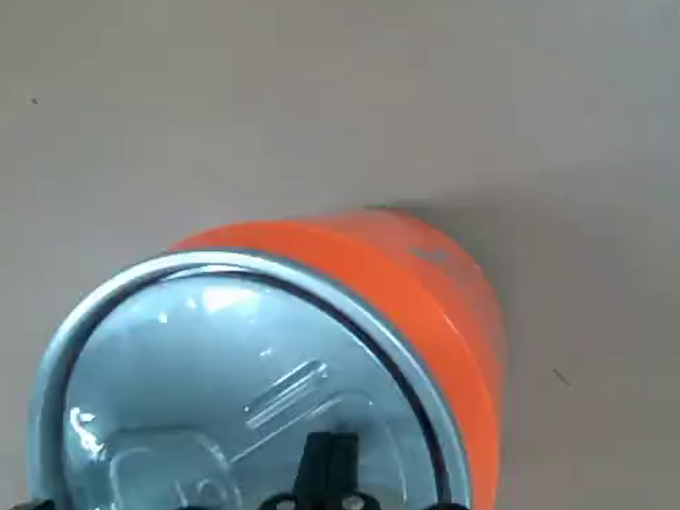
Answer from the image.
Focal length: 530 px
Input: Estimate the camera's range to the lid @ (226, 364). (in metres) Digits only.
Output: 0.167
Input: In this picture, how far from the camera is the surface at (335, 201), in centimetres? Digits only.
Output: 37.1
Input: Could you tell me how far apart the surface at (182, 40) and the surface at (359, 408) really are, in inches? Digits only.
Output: 13.2
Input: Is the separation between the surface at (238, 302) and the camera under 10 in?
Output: yes
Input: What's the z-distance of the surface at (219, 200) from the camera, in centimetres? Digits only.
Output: 39.8
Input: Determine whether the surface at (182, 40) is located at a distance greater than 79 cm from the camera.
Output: no
